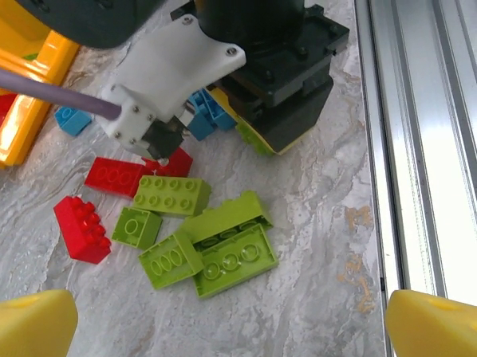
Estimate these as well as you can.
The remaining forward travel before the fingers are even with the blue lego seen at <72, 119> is 29 cm.
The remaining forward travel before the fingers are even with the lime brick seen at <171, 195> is 17 cm.
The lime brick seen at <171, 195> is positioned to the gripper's left.
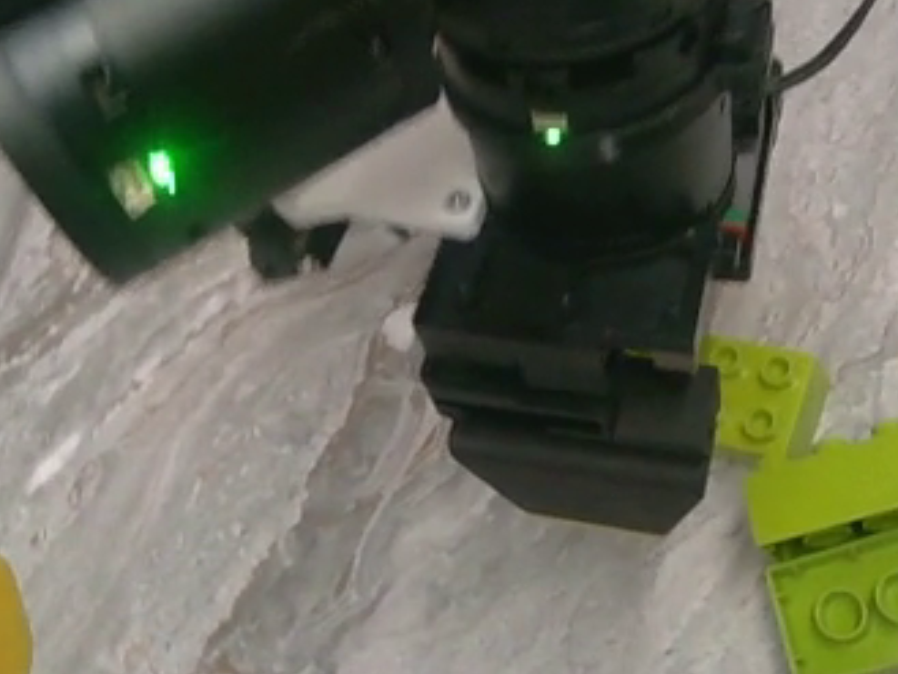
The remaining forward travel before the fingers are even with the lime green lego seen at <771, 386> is 18 cm.
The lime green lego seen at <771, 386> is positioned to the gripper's right.
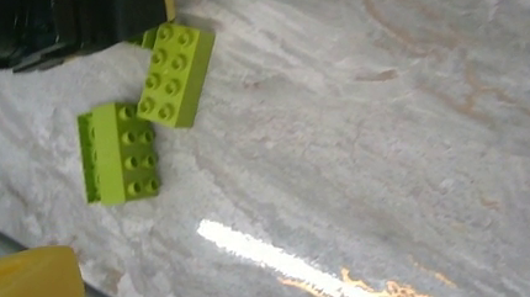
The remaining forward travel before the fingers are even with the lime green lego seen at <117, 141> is 19 cm.
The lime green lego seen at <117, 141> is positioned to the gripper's left.
